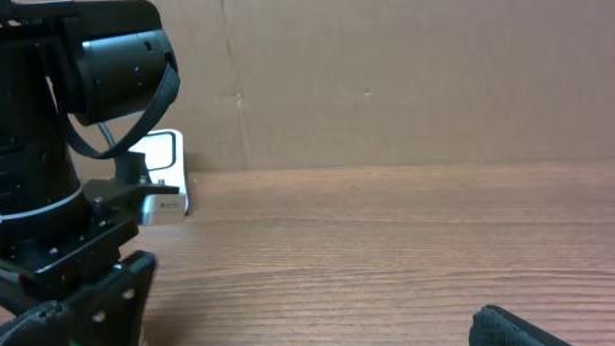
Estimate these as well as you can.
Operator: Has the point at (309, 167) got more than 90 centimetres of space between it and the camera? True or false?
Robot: false
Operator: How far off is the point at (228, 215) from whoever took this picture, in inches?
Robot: 20.6 inches
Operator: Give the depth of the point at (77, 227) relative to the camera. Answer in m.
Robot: 0.213 metres
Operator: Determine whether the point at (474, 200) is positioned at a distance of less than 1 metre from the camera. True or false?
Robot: true
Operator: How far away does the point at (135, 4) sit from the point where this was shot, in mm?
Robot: 225 millimetres
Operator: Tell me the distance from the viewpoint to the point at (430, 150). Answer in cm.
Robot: 61.5 centimetres
